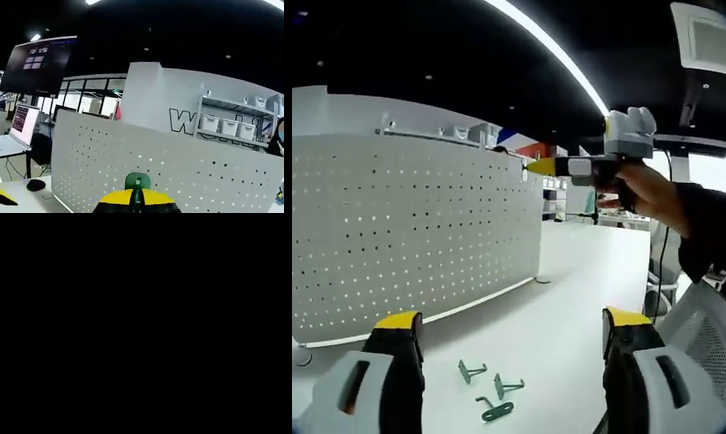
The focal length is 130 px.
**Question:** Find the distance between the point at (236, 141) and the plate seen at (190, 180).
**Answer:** 262.2 cm

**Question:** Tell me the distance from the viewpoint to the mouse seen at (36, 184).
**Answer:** 37.9 cm

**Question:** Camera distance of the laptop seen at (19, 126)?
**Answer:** 58.7 cm

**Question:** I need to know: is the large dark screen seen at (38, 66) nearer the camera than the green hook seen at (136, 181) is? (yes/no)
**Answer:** No

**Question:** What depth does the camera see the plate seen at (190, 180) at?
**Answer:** 22.4 cm

